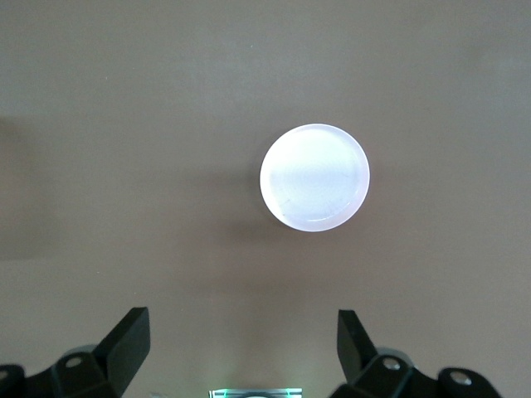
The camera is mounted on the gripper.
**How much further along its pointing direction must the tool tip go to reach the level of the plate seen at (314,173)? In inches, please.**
~15.7 in

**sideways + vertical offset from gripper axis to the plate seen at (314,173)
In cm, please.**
Right by 9.4 cm; up by 6.0 cm

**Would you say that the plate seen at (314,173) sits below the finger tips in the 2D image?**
No

